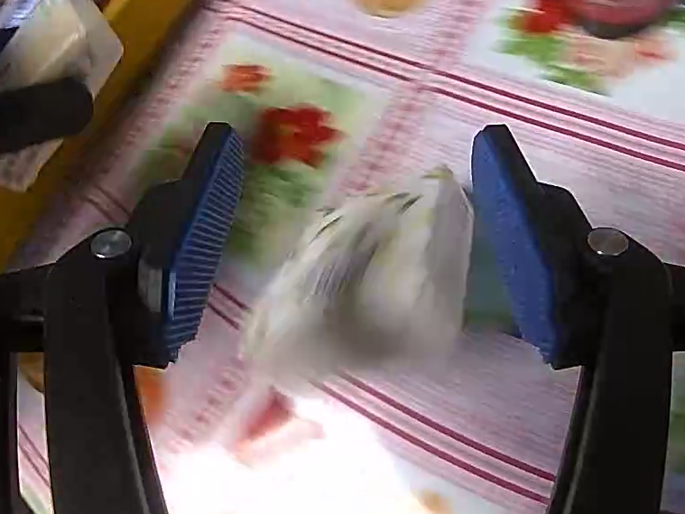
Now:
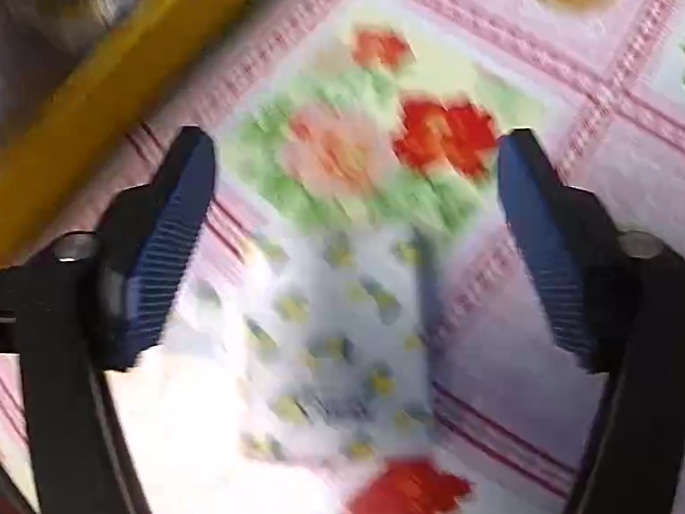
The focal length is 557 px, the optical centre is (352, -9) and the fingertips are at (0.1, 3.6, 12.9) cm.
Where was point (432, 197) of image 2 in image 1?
[280, 184]
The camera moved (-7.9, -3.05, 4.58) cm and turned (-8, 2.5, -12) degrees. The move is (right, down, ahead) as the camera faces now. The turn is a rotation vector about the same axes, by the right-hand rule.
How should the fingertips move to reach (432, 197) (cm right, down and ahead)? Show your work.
Match in image 1: (280, 184)
Lens distortion: small
Without the rotation = (280, 184) rotated by (8, -2.5, 12) degrees = (229, 81)
Shift in x = 229 − 432 = -203 px
Pixels from centre = 229 − 352 = -123 px
Depth = (focal length × move right − pixels from centre × move ahead) ÷ shift = (557 × (-7.9) − (-123) × 4.58) ÷ (-203) = (-4400.3 − (-563.34)) ÷ (-203) = -3836.96 ÷ (-203) = 18.9 cm
Right of the camera ≈ 2.9 cm
Down from the camera ≈ 7.4 cm
From the fingertips = (right, down, depth) − fingertips = (2.9, 7.4, 18.9) − (0.1, 3.6, 12.9) = (2.8, 3.8, 6.0) cm
Between the fingers? no
